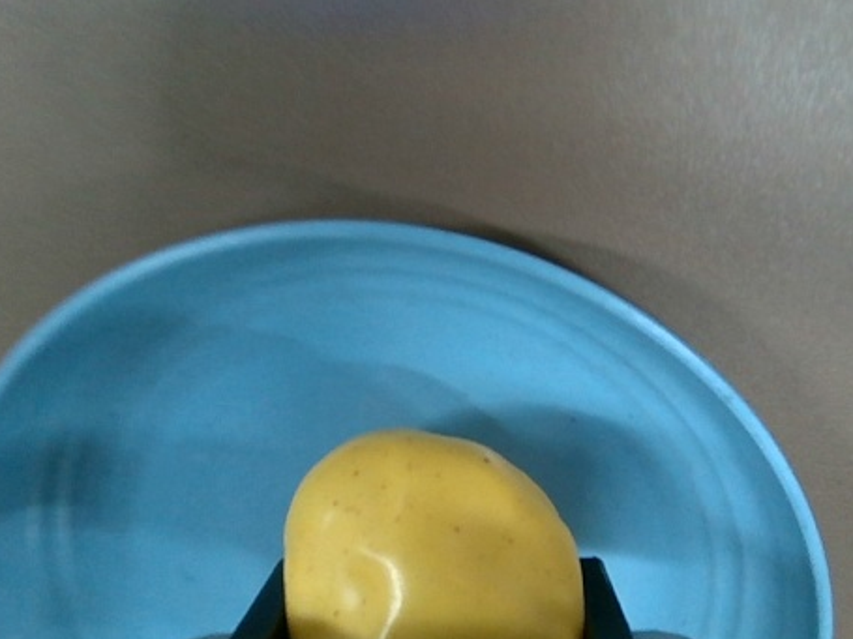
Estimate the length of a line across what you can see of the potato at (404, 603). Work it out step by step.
Real size ≈ 5.5 cm
Opposite edges: (285, 603), (582, 603)
Apparent size = 582 - 285 = 297 px
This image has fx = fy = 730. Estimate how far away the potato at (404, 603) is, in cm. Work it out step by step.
Depth = focal length × real size / apparent size = 730 × 5.5 / 297 = 13.5 cm
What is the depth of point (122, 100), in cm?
15.2
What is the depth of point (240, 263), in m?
0.145
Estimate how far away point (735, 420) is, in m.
0.147
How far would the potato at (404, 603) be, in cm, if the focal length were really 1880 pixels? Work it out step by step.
Depth = focal length × real size / apparent size = 1880 × 5.5 / 297 = 34.8 cm
